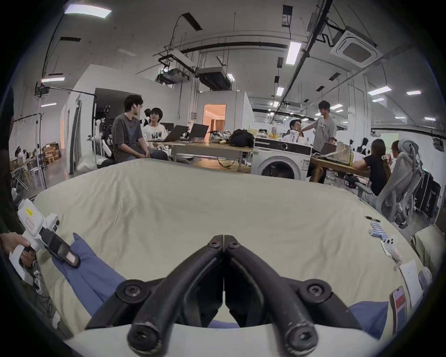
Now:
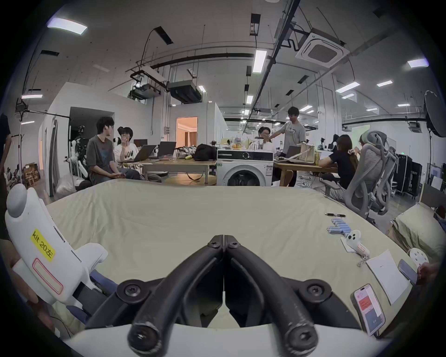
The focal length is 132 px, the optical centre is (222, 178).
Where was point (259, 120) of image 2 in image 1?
[287, 114]
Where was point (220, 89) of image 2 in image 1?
[250, 79]
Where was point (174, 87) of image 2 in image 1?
[203, 73]
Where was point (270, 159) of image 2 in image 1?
[308, 154]
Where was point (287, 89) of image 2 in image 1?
[318, 85]
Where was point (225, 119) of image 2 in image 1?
[253, 110]
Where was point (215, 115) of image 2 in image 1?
[244, 105]
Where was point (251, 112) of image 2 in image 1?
[280, 104]
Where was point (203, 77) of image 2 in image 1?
[232, 65]
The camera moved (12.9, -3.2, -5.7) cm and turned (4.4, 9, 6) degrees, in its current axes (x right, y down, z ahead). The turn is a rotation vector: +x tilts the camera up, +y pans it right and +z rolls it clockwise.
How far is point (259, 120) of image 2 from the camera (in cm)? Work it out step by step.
In image 1: (287, 114)
Lens distortion: too large to triangulate
Depth ≈ 743.2 cm
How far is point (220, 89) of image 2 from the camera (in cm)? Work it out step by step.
In image 1: (250, 79)
Lens distortion: too large to triangulate
Depth ≈ 682.3 cm
